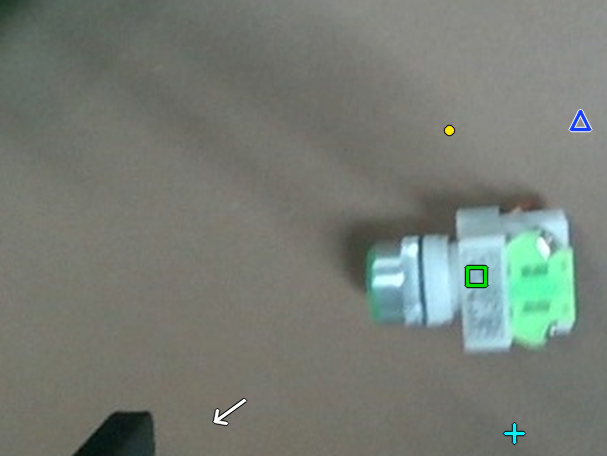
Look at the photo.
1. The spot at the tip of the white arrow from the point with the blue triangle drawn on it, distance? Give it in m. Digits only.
0.163
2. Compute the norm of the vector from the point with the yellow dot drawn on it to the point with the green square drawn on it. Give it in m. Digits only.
0.049
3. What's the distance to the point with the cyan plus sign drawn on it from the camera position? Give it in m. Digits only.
0.287
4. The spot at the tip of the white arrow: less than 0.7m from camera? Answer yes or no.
yes
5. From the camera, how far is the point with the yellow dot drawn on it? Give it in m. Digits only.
0.257
